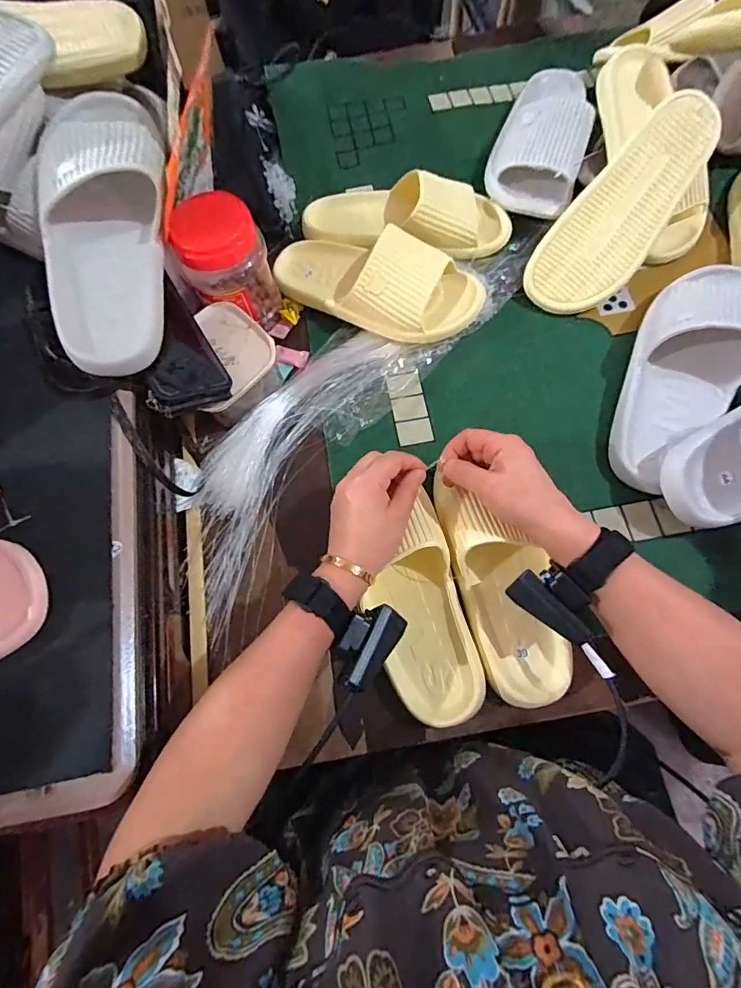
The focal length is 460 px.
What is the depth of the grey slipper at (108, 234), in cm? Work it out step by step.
Opposite edges: (101, 91), (99, 376)
Physical span across the line of sight ≈ 26.8 cm
Span in pixels = sqrt((101 - 99)^2 + (376 - 91)^2) = 285 px
Depth = focal length * physical span / span in pixels = 460 * 26.8 / 285 = 43.3 cm
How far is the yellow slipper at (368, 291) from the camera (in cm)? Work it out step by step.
Opposite edges: (293, 244), (476, 320)
Physical span across the line of sight ≈ 23.3 cm
Span in pixels = sqrt((476 - 293)^2 + (320 - 244)^2) = 198 px
Depth = focal length * physical span / span in pixels = 460 * 23.3 / 198 = 54.1 cm
